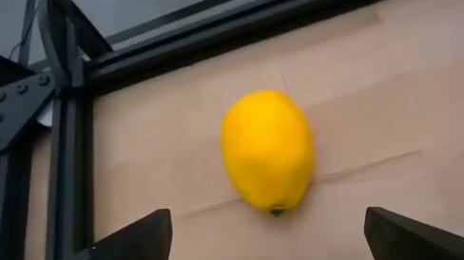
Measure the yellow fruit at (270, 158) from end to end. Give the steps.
True size ≈ 6.3 cm
Edges: (249, 94), (287, 209)
Apparent size = √((287 − 249)² + (209 − 94)²) = 121 px
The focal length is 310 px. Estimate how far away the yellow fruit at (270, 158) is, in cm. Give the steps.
Distance from the camera = focal length × true size / apparent size = 310 × 6.3 / 121 = 16.1 cm
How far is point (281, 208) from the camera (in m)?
0.158
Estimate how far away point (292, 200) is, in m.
0.156
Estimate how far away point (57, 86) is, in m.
0.223
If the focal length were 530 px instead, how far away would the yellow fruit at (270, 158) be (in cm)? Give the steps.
Distance from the camera = focal length × true size / apparent size = 530 × 6.3 / 121 = 27.6 cm
